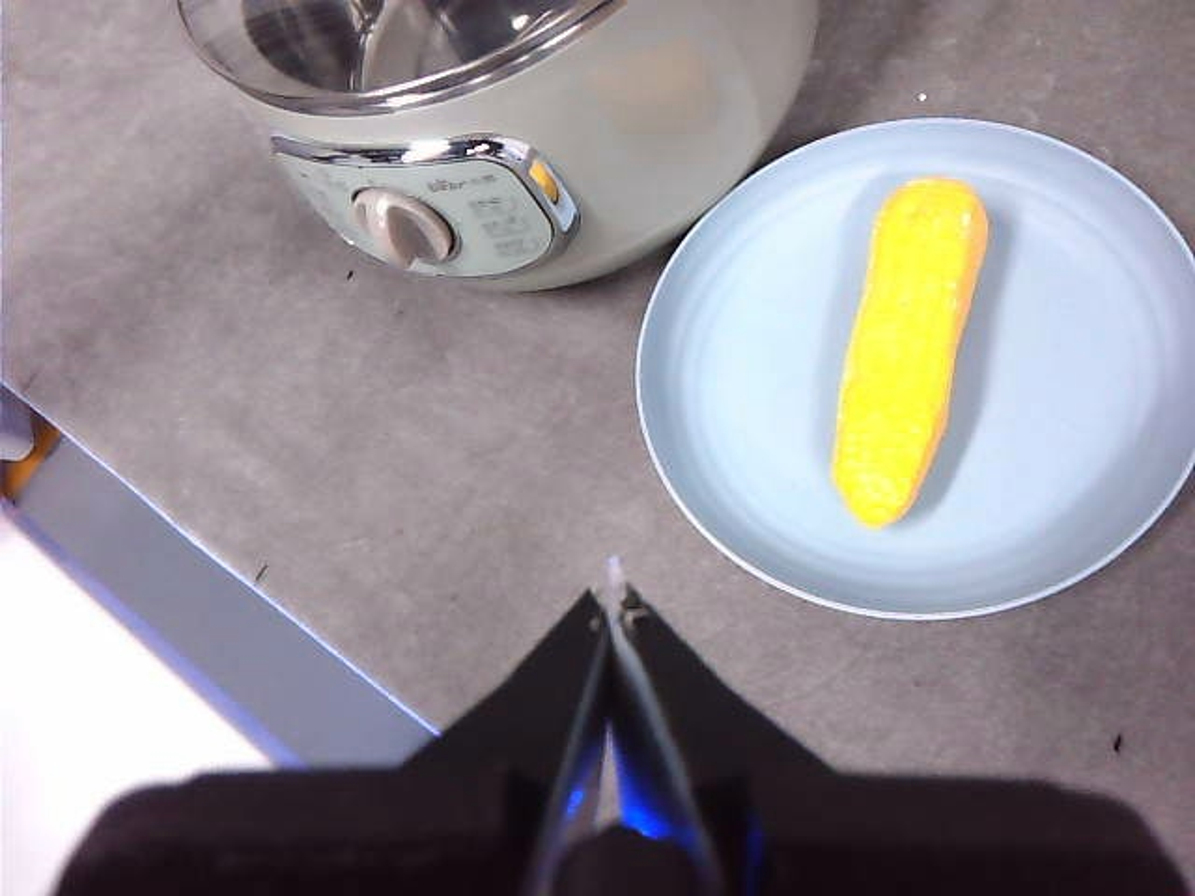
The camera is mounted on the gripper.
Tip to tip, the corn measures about 13 cm.
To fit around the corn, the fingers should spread 4 cm.
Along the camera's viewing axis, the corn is 31 cm out.
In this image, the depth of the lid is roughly 37 cm.
